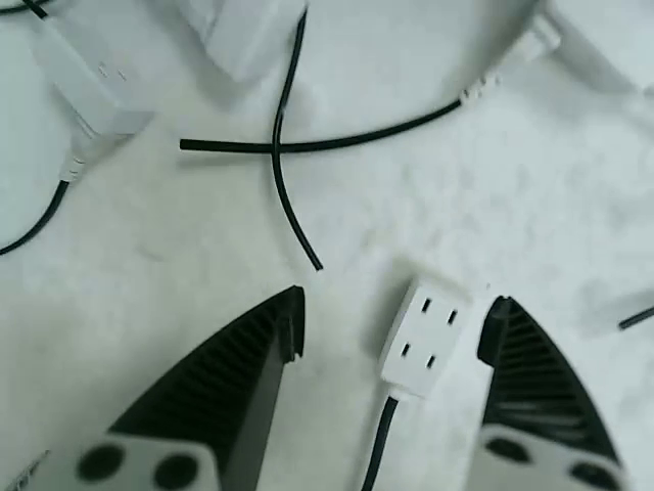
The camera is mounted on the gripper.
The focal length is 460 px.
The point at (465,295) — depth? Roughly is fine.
9 inches
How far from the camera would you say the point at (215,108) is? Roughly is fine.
9 inches
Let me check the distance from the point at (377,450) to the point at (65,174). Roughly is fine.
9 inches
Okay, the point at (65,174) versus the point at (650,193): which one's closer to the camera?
the point at (650,193)
